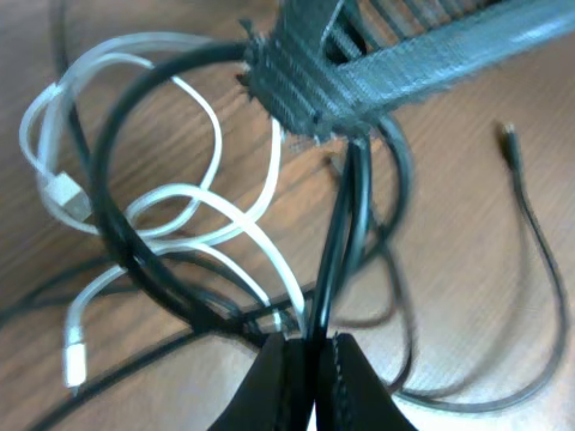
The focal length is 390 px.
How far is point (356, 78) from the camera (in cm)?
7.4
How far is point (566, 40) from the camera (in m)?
0.31
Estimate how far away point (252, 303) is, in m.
0.22
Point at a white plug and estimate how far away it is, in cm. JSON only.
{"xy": [64, 190], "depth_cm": 20.8}
